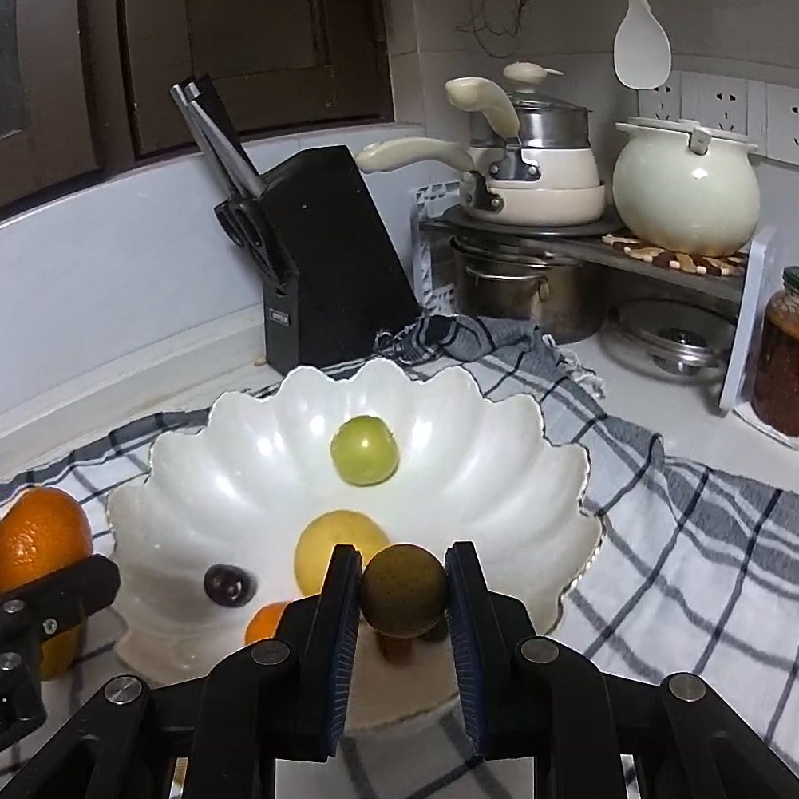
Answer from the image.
- relative to the checked cloth at pixel <786, 638>, is the green fruit at pixel <365, 450> left or right in the picture?
- left
- Is the green fruit at pixel <365, 450> wider than 100 mm in width?
- no
- If the white scalloped bowl at pixel <227, 493> stays put, which way does the green fruit at pixel <365, 450> go to reach it, right or left?
- left
- Does the white scalloped bowl at pixel <227, 493> lie farther from the camera than the checked cloth at pixel <786, 638>, or closer to it?
- farther
- Which direction on screen, down or up, brings the green fruit at pixel <365, 450> to the checked cloth at pixel <786, 638>?
- down
- The direction from the checked cloth at pixel <786, 638> to the white scalloped bowl at pixel <227, 493> in the image: down or up?
- up
